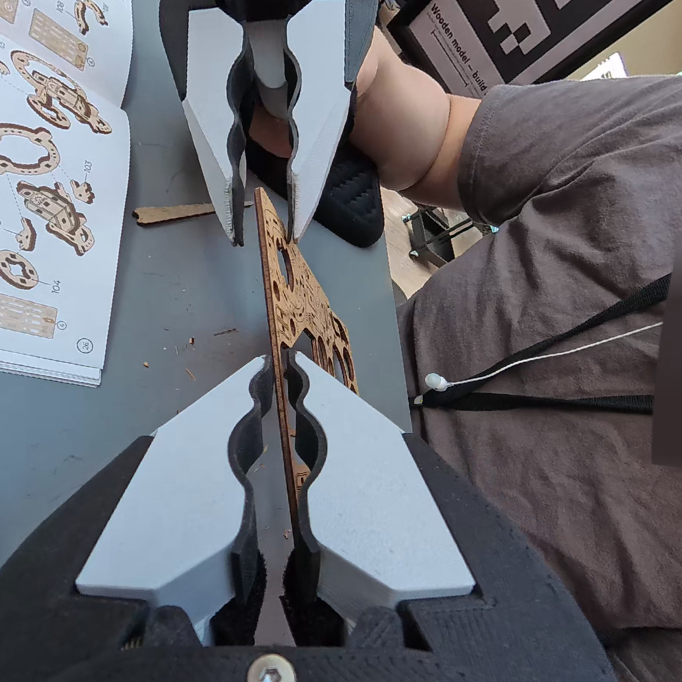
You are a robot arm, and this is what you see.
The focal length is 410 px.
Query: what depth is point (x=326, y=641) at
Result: About 18.3 cm.
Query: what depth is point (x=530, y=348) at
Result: About 34.5 cm.
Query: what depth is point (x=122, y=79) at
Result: About 22.4 cm.
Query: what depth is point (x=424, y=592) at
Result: About 6.1 cm.
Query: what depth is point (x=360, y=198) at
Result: About 38.2 cm.
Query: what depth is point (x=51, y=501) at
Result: About 13.3 cm.
